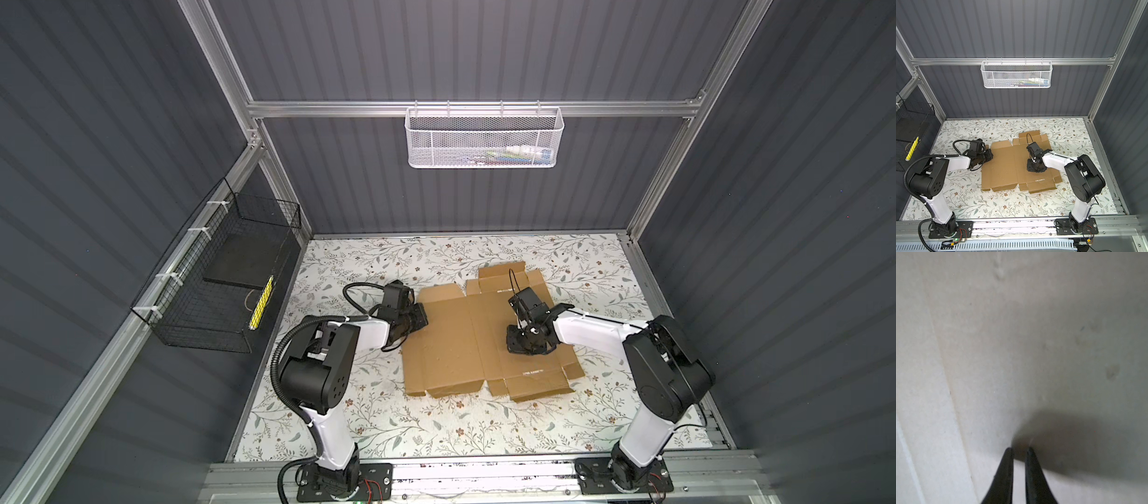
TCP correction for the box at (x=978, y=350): Left 25 mm, up 60 mm
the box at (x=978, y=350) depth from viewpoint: 89 mm
